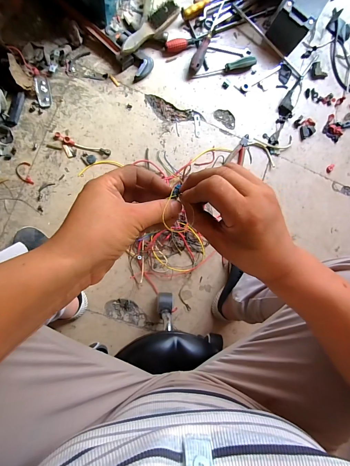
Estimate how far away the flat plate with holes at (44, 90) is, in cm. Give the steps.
Edges: (40, 75), (45, 108)
Physical size parallel to the image plane ~ 8.6 cm
Size in the image = sqrt((45 - 40)**2 + (108 - 75)**2) = 33 px
Focal length ~ 250 px
Distance from the camera = focal length * physical size / size in the image = 250 * 8.6 / 33 = 65.2 cm
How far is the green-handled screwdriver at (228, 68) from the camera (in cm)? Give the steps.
Edges: (195, 77), (253, 56)
Physical size parallel to the image plane ~ 17.8 cm
Size in the image = sqrt((253 - 195)**2 + (77 - 56)**2) = 62 px
Distance from the camera = focal length * physical size / size in the image = 250 * 17.8 / 62 = 71.8 cm
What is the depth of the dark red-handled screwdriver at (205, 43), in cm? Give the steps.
Edges: (223, 0), (194, 75)
Physical size parallel to the image plane ~ 22.9 cm
Size in the image = sqrt((223 - 194)**2 + (75 - 0)**2) = 80 px
Distance from the camera = focal length * physical size / size in the image = 250 * 22.9 / 80 = 71.6 cm
